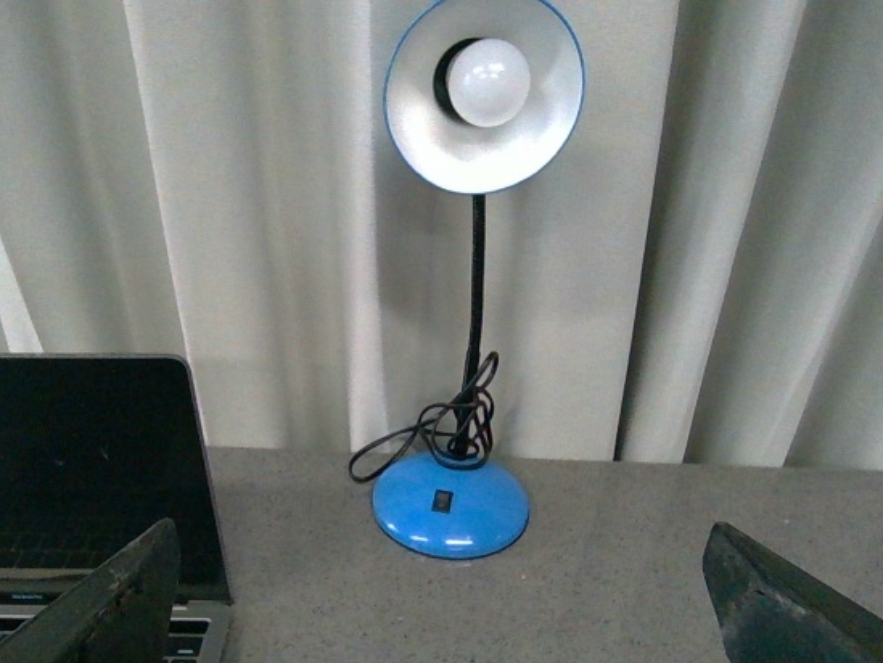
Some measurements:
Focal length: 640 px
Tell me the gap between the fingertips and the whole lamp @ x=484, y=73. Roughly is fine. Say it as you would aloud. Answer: Thirty-four centimetres.
